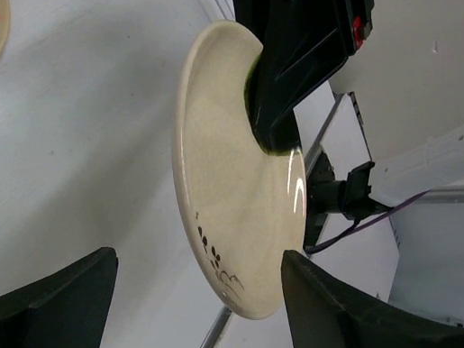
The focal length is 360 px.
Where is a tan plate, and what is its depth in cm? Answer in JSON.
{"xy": [239, 193], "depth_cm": 19.7}
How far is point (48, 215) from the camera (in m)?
0.323
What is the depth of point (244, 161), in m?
0.205
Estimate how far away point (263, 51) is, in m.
0.201
